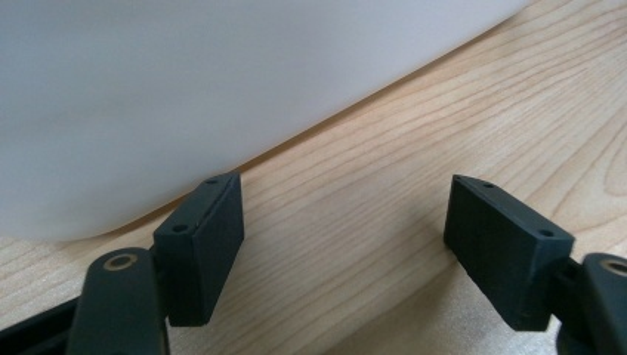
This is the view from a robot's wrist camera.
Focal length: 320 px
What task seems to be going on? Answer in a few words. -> Unclear; the gripper is open and empty
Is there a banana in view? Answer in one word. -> No
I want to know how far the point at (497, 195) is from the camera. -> around 7.3 centimeters
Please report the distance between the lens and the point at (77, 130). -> around 7.1 centimeters
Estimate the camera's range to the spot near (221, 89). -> around 8.2 centimeters
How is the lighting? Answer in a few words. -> Fairly even, with soft shadows
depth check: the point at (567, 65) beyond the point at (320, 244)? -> yep
